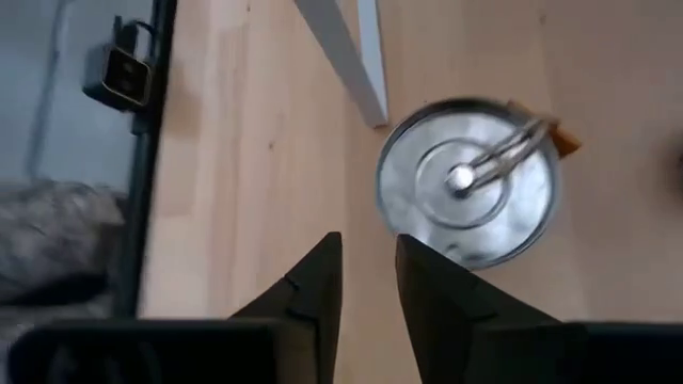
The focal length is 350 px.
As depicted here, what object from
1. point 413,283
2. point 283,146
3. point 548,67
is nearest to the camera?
point 413,283

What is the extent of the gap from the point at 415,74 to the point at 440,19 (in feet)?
0.155

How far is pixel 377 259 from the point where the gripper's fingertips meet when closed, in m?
0.132

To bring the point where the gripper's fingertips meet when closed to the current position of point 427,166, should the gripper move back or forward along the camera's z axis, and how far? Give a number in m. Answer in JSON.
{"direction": "forward", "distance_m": 0.045}

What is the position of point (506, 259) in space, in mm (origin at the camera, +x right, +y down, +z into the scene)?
(66, 27, 136)

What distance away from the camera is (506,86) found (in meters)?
0.235

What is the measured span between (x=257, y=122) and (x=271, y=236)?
0.327 ft

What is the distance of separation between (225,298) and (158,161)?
0.150m

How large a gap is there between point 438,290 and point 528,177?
3.65 inches

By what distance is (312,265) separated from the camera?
8.1 centimetres

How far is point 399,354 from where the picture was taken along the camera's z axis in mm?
220

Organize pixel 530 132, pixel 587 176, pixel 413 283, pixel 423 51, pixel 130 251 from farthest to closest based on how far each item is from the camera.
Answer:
pixel 130 251, pixel 423 51, pixel 587 176, pixel 530 132, pixel 413 283

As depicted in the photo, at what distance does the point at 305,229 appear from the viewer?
260mm

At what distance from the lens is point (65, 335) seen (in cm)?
3.4

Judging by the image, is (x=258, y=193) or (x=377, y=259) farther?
(x=258, y=193)

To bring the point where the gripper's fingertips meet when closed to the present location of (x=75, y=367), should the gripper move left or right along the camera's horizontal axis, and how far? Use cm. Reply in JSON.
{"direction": "left", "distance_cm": 3.7}

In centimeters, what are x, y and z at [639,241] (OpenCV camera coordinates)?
(16.9, 2.8, 19.2)

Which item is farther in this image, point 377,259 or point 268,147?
point 268,147

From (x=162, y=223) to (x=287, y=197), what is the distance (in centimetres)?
12.5

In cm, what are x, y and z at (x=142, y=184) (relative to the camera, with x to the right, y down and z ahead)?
(-18.4, -0.7, 32.1)

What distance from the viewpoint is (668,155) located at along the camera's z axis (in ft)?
0.646

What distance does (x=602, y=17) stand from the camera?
0.225 m

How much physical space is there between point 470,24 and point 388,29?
61mm

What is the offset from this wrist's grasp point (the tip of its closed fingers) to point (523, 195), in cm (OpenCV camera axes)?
(6.4, -1.7, 3.0)

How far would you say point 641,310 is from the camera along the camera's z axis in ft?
0.608

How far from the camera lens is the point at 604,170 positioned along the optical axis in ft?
0.674

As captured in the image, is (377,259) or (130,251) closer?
(377,259)
